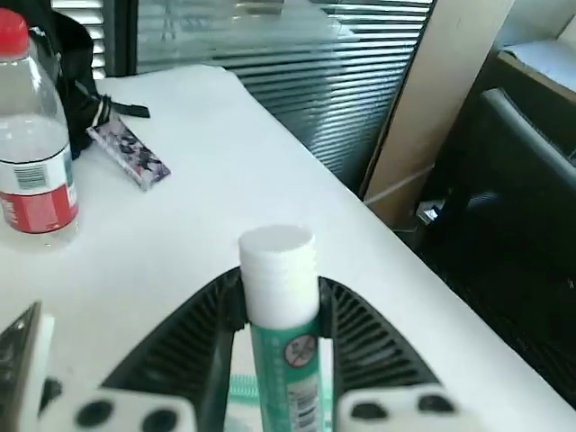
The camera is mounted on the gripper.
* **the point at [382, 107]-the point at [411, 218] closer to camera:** The point at [382, 107]
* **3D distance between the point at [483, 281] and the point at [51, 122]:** 63 centimetres
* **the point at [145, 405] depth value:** 7 centimetres
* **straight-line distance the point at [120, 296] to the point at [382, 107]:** 103 centimetres
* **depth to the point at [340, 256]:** 52 centimetres
